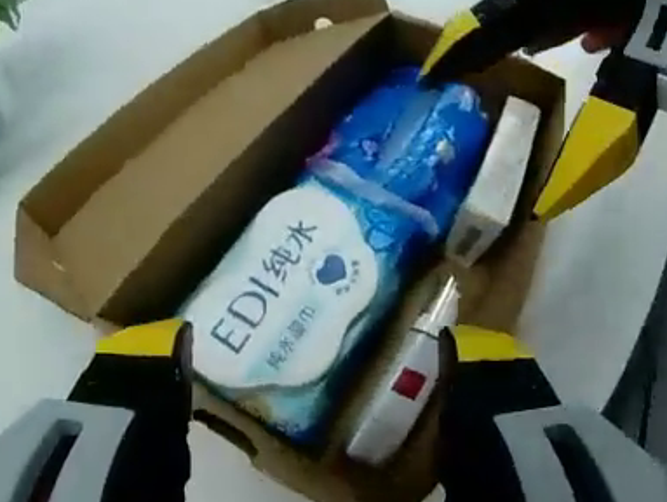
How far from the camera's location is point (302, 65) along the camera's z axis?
245 mm

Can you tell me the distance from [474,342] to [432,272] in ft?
0.480

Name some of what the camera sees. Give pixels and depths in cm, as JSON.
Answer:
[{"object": "blue soft pack", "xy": [422, 143], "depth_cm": 22.0}, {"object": "open cardboard shoe box", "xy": [108, 225], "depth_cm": 19.7}, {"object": "white carton", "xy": [500, 178], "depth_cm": 20.5}, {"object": "red label", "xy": [404, 379], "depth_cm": 19.0}]

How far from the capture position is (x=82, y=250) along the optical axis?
0.191 m

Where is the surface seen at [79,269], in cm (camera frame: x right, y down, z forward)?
(-14.2, 1.8, 17.5)

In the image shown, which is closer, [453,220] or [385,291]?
[385,291]

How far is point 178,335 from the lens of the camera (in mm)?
103

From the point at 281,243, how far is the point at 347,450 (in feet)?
0.382

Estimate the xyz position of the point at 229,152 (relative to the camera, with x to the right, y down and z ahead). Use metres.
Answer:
(-0.056, -0.052, 0.188)

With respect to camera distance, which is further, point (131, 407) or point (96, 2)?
point (96, 2)

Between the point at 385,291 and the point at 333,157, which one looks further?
the point at 333,157

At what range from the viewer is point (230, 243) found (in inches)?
8.02

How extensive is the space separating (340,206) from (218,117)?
131 mm

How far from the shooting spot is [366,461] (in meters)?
0.170

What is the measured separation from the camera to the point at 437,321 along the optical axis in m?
0.206

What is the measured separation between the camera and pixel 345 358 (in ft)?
0.566

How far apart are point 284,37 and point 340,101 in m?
0.153

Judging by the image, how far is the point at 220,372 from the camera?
160 mm
